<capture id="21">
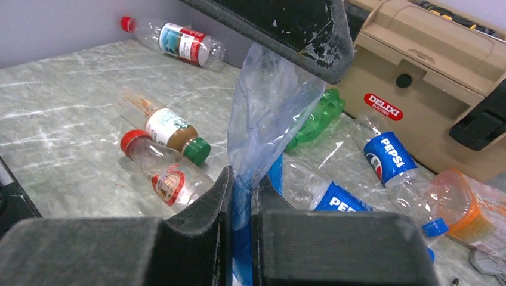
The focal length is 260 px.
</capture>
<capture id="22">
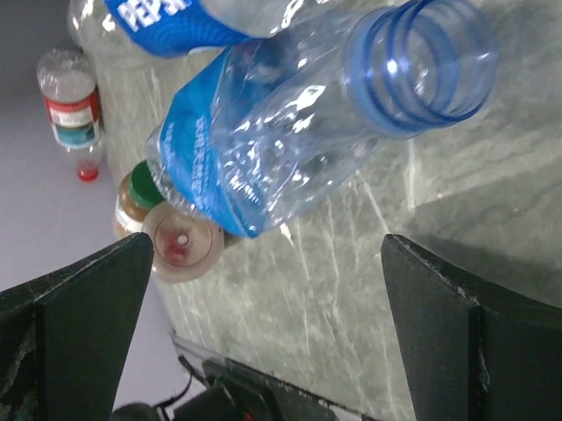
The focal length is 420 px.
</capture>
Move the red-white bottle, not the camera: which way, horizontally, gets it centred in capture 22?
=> Right.
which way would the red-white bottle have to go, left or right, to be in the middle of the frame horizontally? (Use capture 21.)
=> Right.
